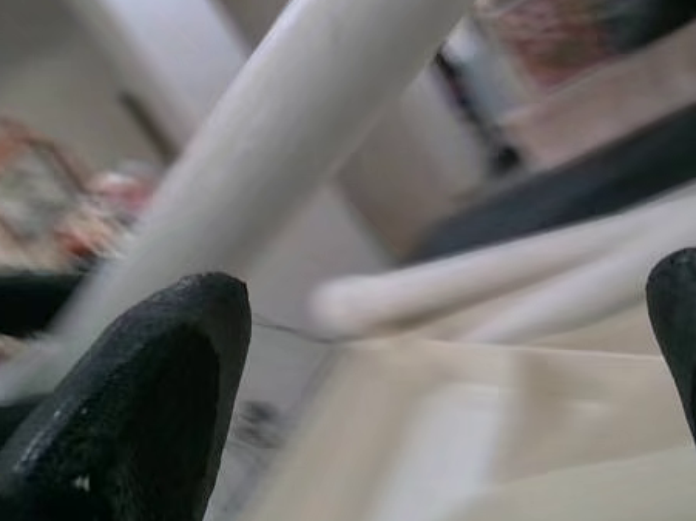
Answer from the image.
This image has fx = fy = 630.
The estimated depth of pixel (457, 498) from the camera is 0.273 meters.
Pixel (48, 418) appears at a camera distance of 0.066 meters.
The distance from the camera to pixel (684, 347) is 0.085 meters.
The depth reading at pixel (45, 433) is 0.064 meters.
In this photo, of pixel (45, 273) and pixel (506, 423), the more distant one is pixel (506, 423).
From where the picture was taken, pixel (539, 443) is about 0.270 meters away.
